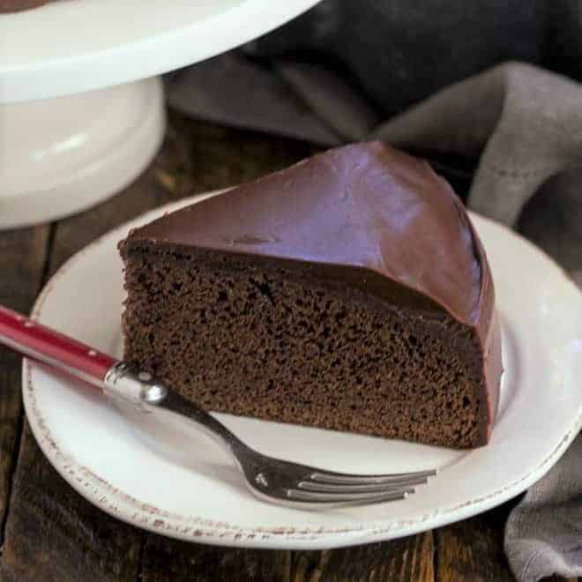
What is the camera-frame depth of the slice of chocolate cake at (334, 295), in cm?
73.2
